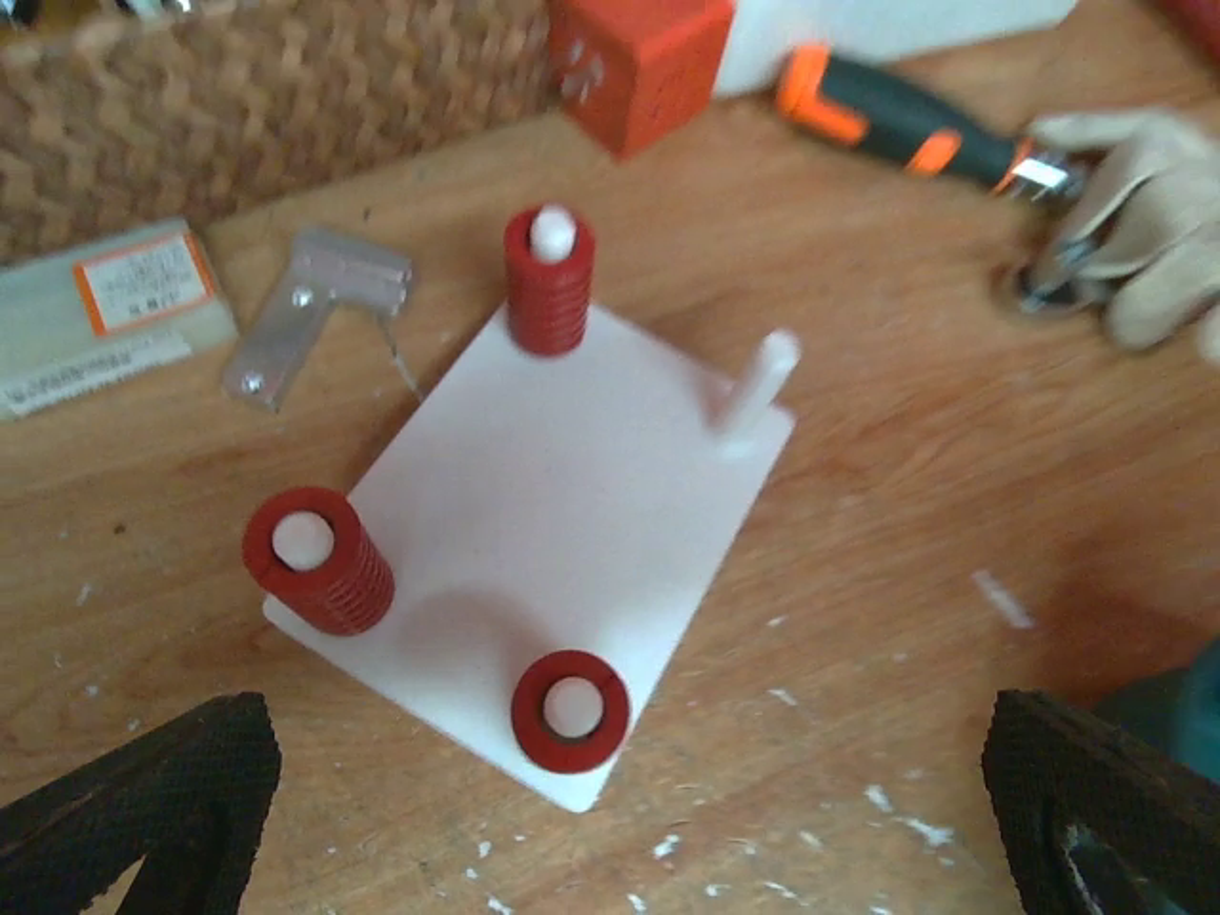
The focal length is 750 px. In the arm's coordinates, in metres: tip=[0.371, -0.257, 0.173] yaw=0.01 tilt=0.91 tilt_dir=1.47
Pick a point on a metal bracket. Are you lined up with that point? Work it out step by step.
Metal bracket: at (315, 307)
Spot straight below the gripper: (577, 775)
Gap right in the image ≈ -0.101 m
Gap up in the image ≈ 0.168 m
Image right, in the arm's axes = (cos(yaw), sin(yaw)) = (cos(0.01), sin(0.01)) = (1.000, 0.010)
Image up, in the arm's axes = (-sin(yaw), cos(yaw)) = (-0.010, 1.000)
Move = gap right × image right + gap up × image up = -0.101 × (1.000, 0.010) + 0.168 × (-0.010, 1.000) = (-0.103, 0.167) m
Goal = tip + move = (0.371, -0.257) + (-0.103, 0.167) = (0.268, -0.090) m
Distance to move = √((-0.103)² + 0.167²) = 0.196 m
Lined up (within 0.02 m)? 0.196 ≥ 0.02, so no
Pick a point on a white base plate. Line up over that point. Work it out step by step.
White base plate: at (553, 494)
Spot straight below the gripper: (577, 775)
Gap right in the image ≈ -0.007 m
Gap up in the image ≈ 0.094 m
Image right, in the arm's axes = (cos(yaw), sin(yaw)) = (cos(0.01), sin(0.01)) = (1.000, 0.010)
Image up, in the arm's axes = (-sin(yaw), cos(yaw)) = (-0.010, 1.000)
Move = gap right × image right + gap up × image up = -0.007 × (1.000, 0.010) + 0.094 × (-0.010, 1.000) = (-0.008, 0.094) m
Goal = tip + move = (0.371, -0.257) + (-0.008, 0.094) = (0.363, -0.163) m
Distance to move = √((-0.008)² + 0.094²) = 0.094 m
Lined up to begin with (within 0.02 m)? 0.094 ≥ 0.02, so no
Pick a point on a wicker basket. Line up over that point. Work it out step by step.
Wicker basket: at (248, 96)
Spot straight below the gripper: (577, 775)
Gap right in the image ≈ -0.121 m
Gap up in the image ≈ 0.217 m
Image right, in the arm's axes = (cos(yaw), sin(yaw)) = (cos(0.01), sin(0.01)) = (1.000, 0.010)
Image up, in the arm's axes = (-sin(yaw), cos(yaw)) = (-0.010, 1.000)
Move = gap right × image right + gap up × image up = -0.121 × (1.000, 0.010) + 0.217 × (-0.010, 1.000) = (-0.123, 0.216) m
Goal = tip + move = (0.371, -0.257) + (-0.123, 0.216) = (0.248, -0.041) m
Distance to move = √((-0.123)² + 0.216²) = 0.249 m
Lined up to begin with (within 0.02 m)? 0.249 ≥ 0.02, so no
